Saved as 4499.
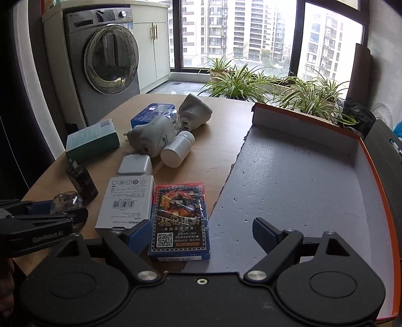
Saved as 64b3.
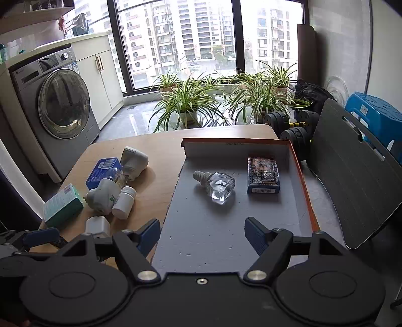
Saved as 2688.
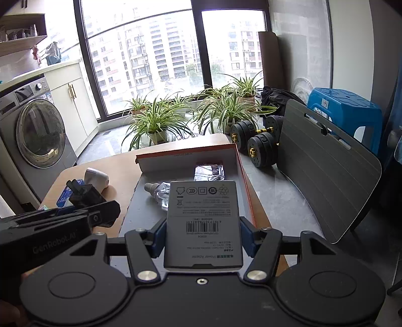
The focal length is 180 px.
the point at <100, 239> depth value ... 7.8 cm
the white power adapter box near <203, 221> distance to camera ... 13.0 cm
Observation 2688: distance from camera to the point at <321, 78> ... 98.2 cm
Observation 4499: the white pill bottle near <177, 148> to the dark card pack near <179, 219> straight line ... 11.5 cm
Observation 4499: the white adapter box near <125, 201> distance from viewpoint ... 17.9 cm
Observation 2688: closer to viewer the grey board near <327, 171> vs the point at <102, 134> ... The grey board near <327, 171>
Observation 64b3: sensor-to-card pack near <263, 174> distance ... 32.9 cm
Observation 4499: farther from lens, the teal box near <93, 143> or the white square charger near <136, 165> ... The teal box
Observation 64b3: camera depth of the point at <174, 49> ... 154.7 cm
